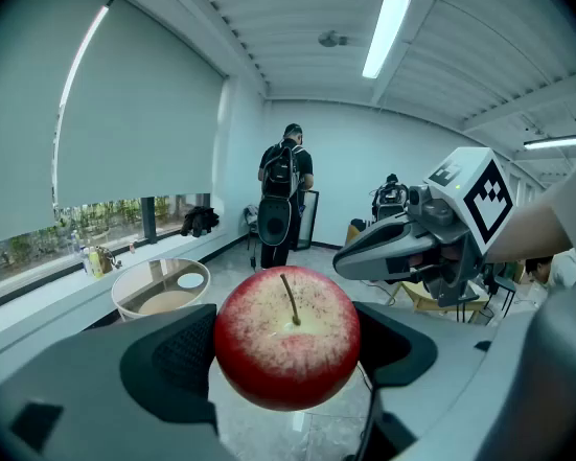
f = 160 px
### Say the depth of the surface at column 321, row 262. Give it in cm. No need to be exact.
248

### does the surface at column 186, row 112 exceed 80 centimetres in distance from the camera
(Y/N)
Y

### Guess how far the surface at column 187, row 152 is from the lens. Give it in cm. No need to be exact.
158

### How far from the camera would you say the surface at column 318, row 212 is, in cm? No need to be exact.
303

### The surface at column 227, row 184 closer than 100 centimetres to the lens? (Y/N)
N

